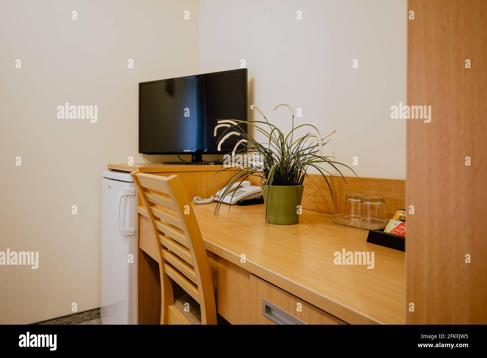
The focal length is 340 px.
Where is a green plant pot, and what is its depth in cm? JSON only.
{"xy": [283, 203], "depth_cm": 116.2}
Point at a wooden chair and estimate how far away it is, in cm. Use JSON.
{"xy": [177, 251], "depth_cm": 100.8}
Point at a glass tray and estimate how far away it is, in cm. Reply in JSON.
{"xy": [356, 223], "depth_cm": 115.5}
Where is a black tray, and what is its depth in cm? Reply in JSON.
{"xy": [386, 239], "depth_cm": 93.0}
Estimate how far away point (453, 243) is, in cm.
47.2
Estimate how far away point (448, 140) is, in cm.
47.1
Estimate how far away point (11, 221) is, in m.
1.727
